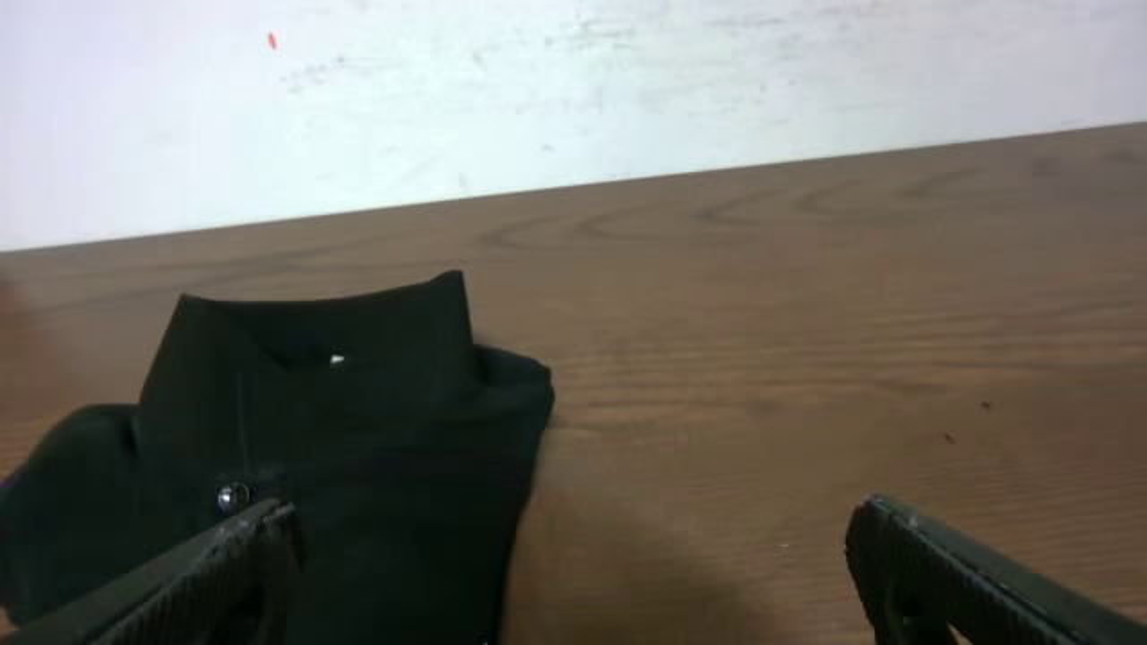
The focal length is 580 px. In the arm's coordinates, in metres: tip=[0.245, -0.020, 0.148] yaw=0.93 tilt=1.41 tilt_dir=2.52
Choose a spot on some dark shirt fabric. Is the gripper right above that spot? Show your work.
Dark shirt fabric: pixel (332, 402)
Spot straight below the gripper: below the image
Gap right in the image ≈ -0.120 m
Gap up in the image ≈ 0.139 m
Image right, in the arm's axes = (cos(yaw), sin(yaw)) = (cos(0.93), sin(0.93)) = (0.598, 0.802)
Image up, in the arm's axes = (-sin(yaw), cos(yaw)) = (-0.802, 0.598)
Move = gap right × image right + gap up × image up = -0.120 × (0.598, 0.802) + 0.139 × (-0.802, 0.598) = (-0.183, -0.013) m
Target = tip + move = (0.245, -0.020) + (-0.183, -0.013) = (0.062, -0.033) m
Distance to move = √((-0.183)² + (-0.013)²) = 0.183 m
Lined up (within 0.02 m)? 0.183 ≥ 0.02, so no
